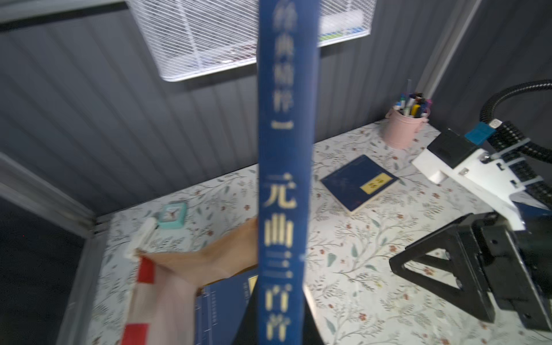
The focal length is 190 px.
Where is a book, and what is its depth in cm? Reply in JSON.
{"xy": [361, 180], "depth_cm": 57.7}
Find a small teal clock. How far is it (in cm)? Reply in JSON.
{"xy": [173, 213], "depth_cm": 54.4}
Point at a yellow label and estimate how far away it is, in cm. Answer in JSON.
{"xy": [382, 178], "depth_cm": 56.9}
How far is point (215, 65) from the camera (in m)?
0.330
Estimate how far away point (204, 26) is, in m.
0.291
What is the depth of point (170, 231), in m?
0.542
